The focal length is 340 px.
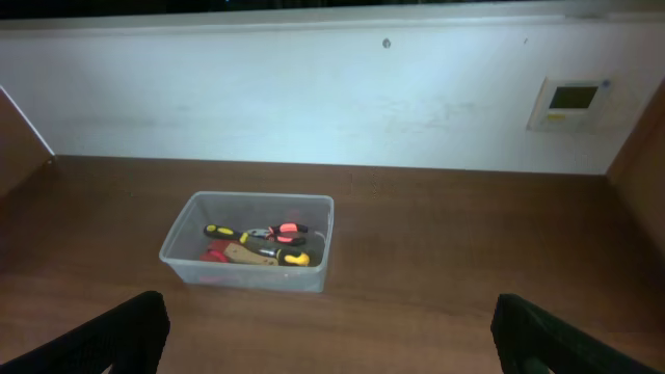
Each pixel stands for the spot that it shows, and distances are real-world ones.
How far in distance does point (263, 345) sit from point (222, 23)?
65.6 centimetres

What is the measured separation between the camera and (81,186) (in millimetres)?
951

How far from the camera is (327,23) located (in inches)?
27.36

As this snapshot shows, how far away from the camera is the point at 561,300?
613 mm

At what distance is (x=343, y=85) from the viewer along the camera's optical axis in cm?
79.0

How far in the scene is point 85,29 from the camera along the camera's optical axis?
0.78m

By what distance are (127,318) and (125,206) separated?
93.6cm

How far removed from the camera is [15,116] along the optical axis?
974 millimetres

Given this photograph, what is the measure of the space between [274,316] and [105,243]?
0.46 metres

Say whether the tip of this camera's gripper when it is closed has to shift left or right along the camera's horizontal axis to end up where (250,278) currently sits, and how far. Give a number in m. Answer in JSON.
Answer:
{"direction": "left", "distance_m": 0.148}

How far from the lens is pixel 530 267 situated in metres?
0.67

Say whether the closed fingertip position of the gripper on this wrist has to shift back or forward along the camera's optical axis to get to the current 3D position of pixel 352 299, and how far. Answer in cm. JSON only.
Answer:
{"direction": "forward", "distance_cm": 54.7}

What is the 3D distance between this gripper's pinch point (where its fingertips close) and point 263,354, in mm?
556

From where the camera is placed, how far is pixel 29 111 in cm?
97.6

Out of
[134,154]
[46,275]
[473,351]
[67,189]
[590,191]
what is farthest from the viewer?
[134,154]

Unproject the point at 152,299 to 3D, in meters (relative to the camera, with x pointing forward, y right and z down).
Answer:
(0.088, -0.047, 0.030)

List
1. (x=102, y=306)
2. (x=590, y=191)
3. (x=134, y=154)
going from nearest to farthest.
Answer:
(x=102, y=306) < (x=590, y=191) < (x=134, y=154)

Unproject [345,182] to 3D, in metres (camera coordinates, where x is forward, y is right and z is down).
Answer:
(0.893, 0.042, -0.009)

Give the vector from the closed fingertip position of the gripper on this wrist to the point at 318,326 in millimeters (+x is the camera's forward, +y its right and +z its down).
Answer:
(511, -20, 219)

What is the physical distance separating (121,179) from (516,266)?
3.395 feet

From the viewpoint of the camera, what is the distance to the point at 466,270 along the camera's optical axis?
0.67 meters

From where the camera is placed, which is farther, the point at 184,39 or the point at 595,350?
the point at 184,39

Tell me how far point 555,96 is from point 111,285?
1.03 m

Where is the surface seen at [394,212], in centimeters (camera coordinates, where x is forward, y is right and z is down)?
(80.2, 15.4, 6.3)

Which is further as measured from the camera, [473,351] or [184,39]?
[184,39]

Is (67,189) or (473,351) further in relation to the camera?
(67,189)

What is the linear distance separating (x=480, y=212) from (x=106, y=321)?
2.688 ft
